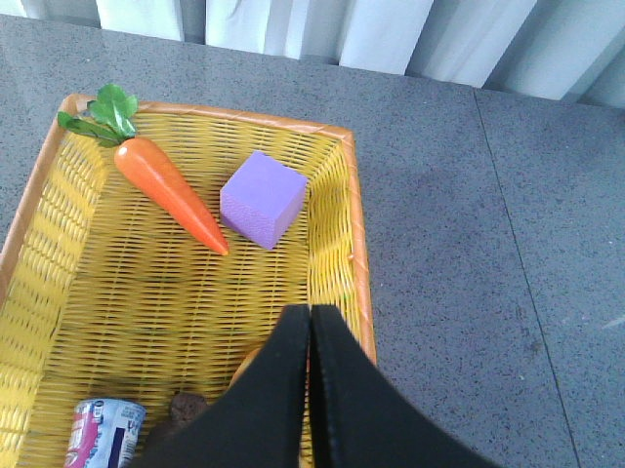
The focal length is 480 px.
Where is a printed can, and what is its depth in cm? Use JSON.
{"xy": [107, 423], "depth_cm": 33.1}
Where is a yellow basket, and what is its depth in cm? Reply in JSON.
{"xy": [120, 309], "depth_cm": 41.9}
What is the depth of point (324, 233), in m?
0.479
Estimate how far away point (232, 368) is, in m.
0.411
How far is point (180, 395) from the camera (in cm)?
36.3
